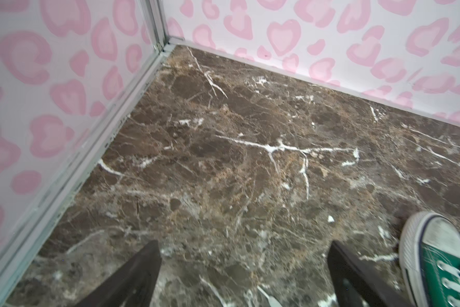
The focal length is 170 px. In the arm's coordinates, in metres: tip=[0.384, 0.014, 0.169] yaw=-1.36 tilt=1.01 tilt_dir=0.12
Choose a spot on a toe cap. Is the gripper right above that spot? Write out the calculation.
Toe cap: at (441, 238)
Spot straight below the gripper: (222, 258)
Error right in the image: about 0.298 m
Error up in the image: about 0.020 m
Image right, in the arm's axes = (cos(yaw), sin(yaw)) = (cos(-1.36), sin(-1.36)) = (0.209, -0.978)
Image up, in the arm's axes = (-sin(yaw), cos(yaw)) = (0.978, 0.209)
Move = error right * image right + error up * image up = 0.298 * (0.209, -0.978) + 0.020 * (0.978, 0.209) = (0.082, -0.287) m
New position = tip + move = (0.384, 0.014) + (0.082, -0.287) = (0.466, -0.273) m
Length of the move = sqrt(0.082^2 + (-0.287)^2) = 0.298 m
Lined up (within 0.02 m)? 0.298 >= 0.02, so no
